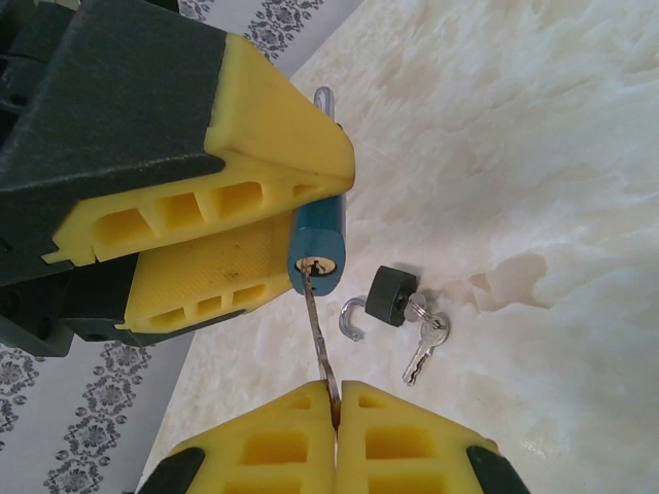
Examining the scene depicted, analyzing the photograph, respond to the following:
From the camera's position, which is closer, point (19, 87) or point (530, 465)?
point (19, 87)

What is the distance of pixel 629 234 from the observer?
0.495 ft

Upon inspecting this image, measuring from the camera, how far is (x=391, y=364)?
0.230 meters

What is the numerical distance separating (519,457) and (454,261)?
100mm

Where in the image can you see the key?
(319,340)

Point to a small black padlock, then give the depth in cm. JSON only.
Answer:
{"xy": [391, 295], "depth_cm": 23.2}

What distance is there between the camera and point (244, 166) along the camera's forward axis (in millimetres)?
76

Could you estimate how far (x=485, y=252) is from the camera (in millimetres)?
205

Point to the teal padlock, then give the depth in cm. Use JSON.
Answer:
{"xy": [317, 235], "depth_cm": 9.4}

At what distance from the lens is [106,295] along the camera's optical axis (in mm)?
109

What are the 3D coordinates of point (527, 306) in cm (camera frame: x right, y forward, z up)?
(8.6, 17.4, -2.4)

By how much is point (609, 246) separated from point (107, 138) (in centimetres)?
17.1

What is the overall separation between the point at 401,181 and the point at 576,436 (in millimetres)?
199

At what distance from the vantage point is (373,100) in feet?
1.303

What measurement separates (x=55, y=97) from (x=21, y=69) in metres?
0.019

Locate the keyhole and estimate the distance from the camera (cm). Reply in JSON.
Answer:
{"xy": [313, 269], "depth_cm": 11.0}

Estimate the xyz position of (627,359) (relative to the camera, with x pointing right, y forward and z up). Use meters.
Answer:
(0.101, 0.136, -0.037)

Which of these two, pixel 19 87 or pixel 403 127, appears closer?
pixel 19 87

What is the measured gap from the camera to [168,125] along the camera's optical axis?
71mm

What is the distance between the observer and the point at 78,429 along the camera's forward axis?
1.892ft

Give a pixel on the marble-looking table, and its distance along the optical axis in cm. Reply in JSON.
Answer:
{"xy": [534, 153], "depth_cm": 20.4}

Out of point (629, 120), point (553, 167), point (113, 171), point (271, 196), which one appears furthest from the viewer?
point (553, 167)
